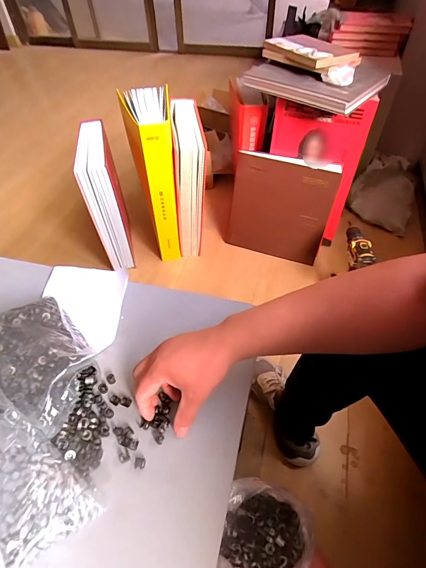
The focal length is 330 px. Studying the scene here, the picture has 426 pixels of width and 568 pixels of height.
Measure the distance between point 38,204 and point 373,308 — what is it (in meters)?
1.674

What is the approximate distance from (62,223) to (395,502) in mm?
1357

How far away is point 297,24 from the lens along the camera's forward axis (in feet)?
7.552

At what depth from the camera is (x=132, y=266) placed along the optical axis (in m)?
1.219

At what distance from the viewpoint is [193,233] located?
120.0 cm

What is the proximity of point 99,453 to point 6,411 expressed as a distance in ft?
0.394

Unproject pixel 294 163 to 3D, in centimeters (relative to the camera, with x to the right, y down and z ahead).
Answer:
(26.2, -38.7, 106.7)

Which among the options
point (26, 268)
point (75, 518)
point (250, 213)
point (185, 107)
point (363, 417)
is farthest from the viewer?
point (250, 213)

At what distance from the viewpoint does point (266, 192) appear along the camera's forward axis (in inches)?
45.67

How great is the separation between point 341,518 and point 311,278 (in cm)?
71.7

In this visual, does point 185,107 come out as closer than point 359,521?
No

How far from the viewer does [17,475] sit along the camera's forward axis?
36.9 centimetres

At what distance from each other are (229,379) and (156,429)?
11.5cm

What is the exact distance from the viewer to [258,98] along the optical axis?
1.239 meters

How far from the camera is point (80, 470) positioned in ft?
1.302

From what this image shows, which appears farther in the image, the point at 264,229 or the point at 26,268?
the point at 264,229

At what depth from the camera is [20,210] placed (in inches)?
64.78

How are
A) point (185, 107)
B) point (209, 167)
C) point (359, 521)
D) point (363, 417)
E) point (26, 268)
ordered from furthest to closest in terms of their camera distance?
point (209, 167)
point (185, 107)
point (363, 417)
point (359, 521)
point (26, 268)

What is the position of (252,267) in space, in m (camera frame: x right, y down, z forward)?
(0.149, -0.064, 1.268)

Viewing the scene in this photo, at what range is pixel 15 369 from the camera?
18.47 inches

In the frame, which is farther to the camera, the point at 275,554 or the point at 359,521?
the point at 359,521

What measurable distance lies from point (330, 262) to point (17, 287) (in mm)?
1214

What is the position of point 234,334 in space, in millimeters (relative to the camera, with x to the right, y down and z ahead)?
(25, 59, 388)
